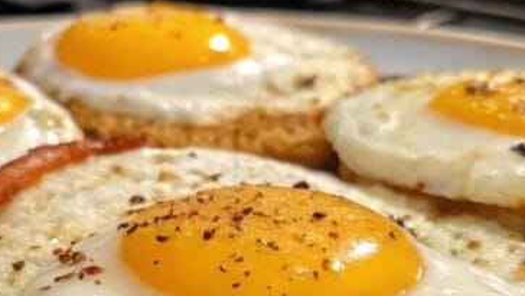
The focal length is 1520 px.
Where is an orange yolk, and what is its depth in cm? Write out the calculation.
Position in the image: (270, 251)
Endpoints: (120, 243), (421, 257)
Apparent size = √((421 - 120)² + (257 - 243)²) = 301 px
Physical size ≈ 4.6 cm
Depth = focal length × physical size / apparent size = 1520 × 4.6 / 301 = 23.2 cm
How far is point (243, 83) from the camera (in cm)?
32.0
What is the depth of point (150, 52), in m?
0.318
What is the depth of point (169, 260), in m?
0.228
